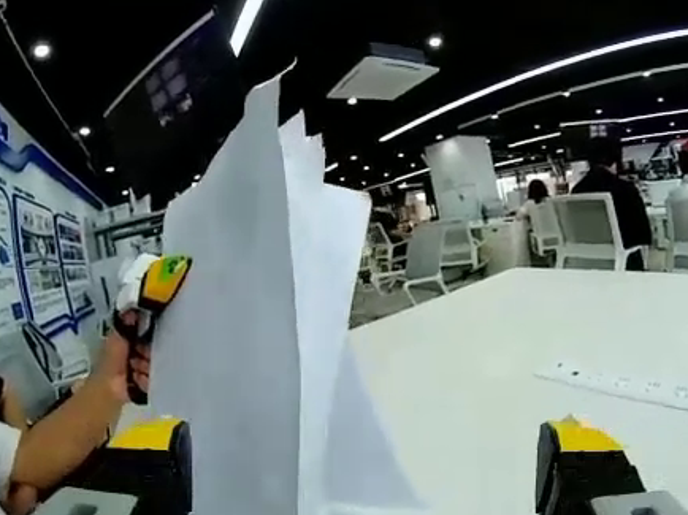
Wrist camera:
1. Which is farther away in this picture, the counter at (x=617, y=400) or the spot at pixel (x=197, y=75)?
The spot at pixel (x=197, y=75)
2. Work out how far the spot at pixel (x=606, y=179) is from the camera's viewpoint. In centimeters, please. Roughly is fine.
139cm
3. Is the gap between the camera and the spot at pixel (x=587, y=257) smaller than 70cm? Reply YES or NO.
NO
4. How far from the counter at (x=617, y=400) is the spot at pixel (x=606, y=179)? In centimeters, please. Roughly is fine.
172cm
